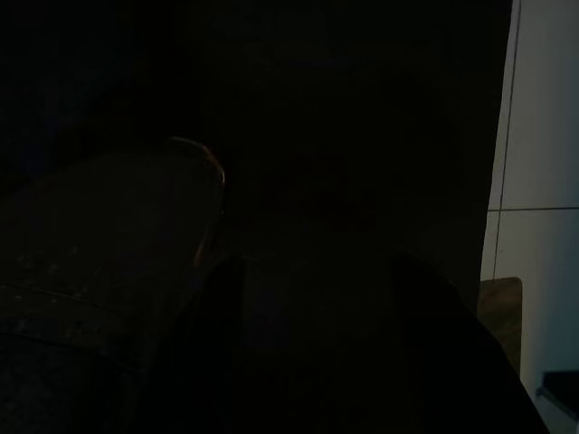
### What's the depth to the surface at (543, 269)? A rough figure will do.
1.05 metres

